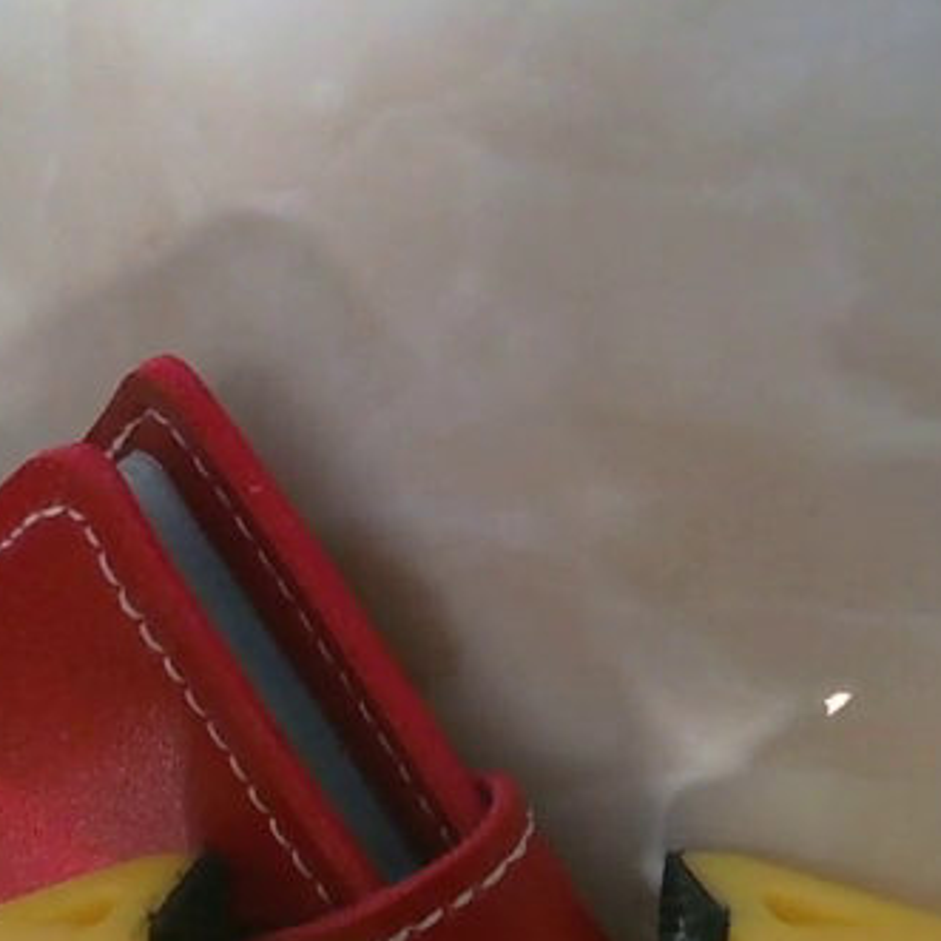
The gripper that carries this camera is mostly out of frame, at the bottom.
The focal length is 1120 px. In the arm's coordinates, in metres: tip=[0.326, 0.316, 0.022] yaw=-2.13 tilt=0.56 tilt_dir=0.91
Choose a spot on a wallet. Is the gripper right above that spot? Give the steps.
Wallet: at (129, 669)
Going straight down, the gripper lands at: (442, 906)
Gap right in the image: about -0.021 m
Gap up in the image: about 0.022 m
Image right, in the arm's axes = (cos(yaw), sin(yaw)) = (cos(-2.13), sin(-2.13)) = (-0.531, -0.848)
Image up, in the arm's axes = (-sin(yaw), cos(yaw)) = (0.848, -0.531)
Move = gap right * image right + gap up * image up = -0.021 * (-0.531, -0.848) + 0.022 * (0.848, -0.531) = (0.030, 0.006) m
Goal = tip + move = (0.326, 0.316) + (0.030, 0.006) = (0.356, 0.322) m
Length of the move = sqrt(0.030^2 + 0.006^2) = 0.031 m
Lined up (within 0.02 m)? 0.031 >= 0.02, so no
